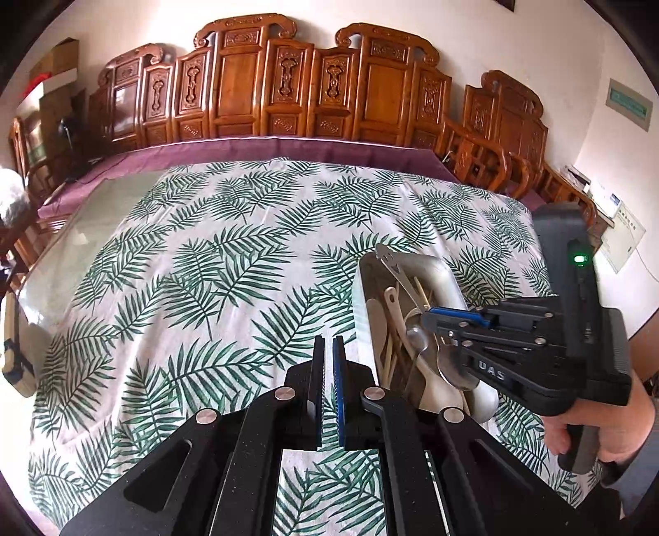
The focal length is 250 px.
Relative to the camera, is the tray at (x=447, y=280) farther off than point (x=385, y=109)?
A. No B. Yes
A.

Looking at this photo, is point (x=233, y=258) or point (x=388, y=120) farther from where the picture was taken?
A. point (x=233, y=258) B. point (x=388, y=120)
B.

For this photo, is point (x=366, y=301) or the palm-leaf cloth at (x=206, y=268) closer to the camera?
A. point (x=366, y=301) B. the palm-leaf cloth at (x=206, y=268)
A.

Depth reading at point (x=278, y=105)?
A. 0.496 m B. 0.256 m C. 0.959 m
C.

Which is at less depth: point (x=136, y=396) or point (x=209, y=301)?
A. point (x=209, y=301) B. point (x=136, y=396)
B.

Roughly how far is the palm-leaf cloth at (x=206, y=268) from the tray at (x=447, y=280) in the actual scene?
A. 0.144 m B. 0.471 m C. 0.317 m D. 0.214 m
C.

